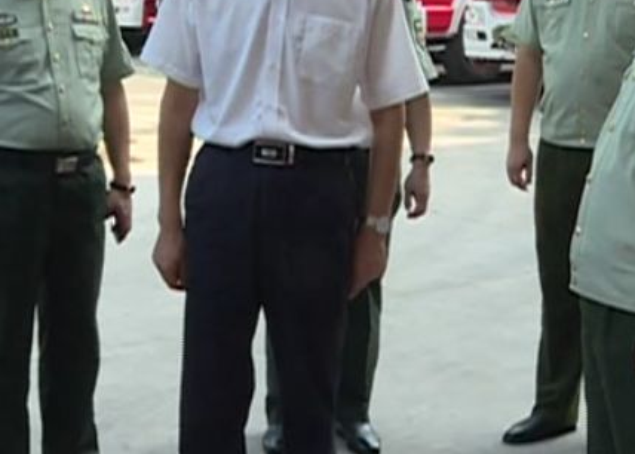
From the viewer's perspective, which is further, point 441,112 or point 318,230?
point 441,112

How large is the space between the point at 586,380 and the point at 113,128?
1.59 meters

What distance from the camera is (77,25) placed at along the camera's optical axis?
3723 mm

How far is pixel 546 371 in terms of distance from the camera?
4.52m

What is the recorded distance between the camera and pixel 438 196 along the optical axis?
853 centimetres

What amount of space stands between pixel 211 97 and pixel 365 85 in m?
0.35

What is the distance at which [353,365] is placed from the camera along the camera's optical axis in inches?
174

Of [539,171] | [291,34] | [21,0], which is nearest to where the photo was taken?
[291,34]

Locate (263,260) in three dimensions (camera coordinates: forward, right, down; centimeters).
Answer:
(312, -12, 7)

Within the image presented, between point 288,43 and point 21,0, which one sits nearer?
point 288,43

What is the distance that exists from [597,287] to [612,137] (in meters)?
0.29

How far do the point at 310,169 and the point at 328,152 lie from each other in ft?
0.19

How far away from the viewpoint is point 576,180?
13.9 feet

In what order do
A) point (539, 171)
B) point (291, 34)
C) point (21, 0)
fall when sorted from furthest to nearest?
point (539, 171) → point (21, 0) → point (291, 34)

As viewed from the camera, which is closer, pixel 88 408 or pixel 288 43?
pixel 288 43

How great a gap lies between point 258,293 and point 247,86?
1.51 ft

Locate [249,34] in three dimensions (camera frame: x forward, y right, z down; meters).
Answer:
(3.09, -0.15, -0.42)

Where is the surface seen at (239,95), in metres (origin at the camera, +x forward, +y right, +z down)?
(3.11, -0.17, -0.29)

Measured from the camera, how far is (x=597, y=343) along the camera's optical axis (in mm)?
2818

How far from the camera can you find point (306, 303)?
3148 mm

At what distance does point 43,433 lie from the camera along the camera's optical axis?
3.95 m

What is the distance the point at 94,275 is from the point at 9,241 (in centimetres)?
29

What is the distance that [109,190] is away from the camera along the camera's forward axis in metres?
3.92
